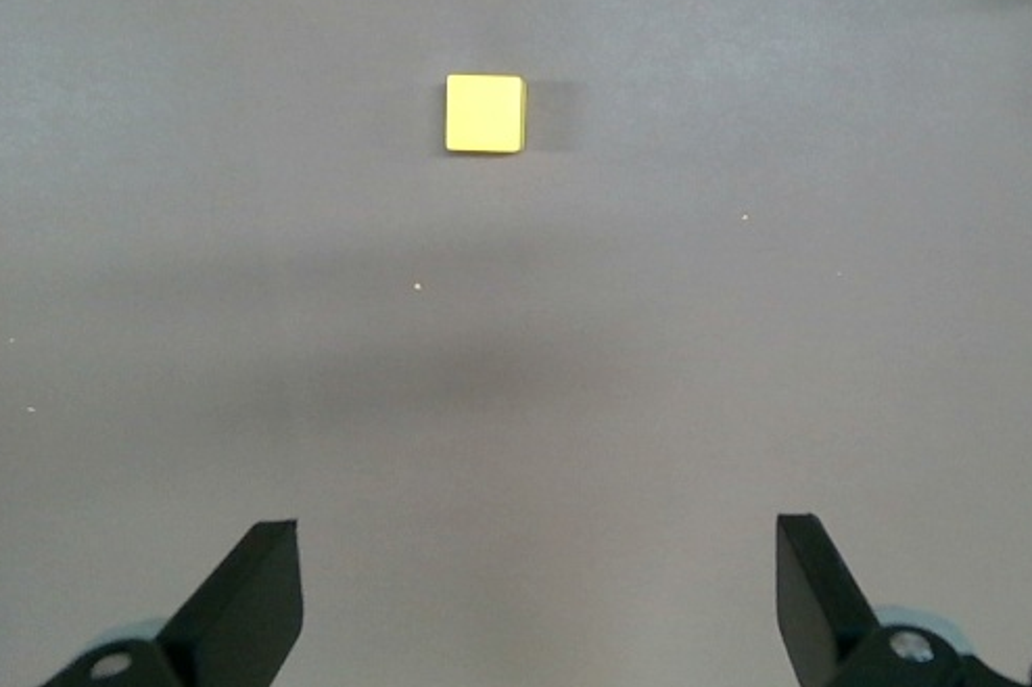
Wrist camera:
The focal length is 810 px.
<question>What's the actual width across the block?</question>
<answer>5.7 centimeters</answer>
<question>Give me the depth of the block.</question>
<answer>54.5 centimeters</answer>
